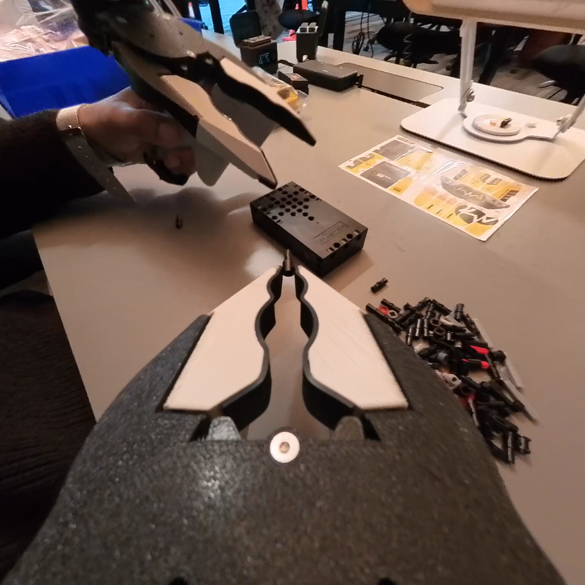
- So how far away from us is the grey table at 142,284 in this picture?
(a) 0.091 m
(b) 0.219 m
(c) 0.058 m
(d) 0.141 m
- b
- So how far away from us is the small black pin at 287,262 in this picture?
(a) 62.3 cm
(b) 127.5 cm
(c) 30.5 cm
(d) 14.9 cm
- d
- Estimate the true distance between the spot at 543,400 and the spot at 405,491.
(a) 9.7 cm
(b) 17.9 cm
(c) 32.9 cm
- b
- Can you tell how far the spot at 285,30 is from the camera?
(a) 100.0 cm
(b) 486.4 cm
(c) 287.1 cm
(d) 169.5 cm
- c
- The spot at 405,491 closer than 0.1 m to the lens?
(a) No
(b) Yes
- b
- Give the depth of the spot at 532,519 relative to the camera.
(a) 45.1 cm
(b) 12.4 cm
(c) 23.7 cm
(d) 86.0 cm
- b
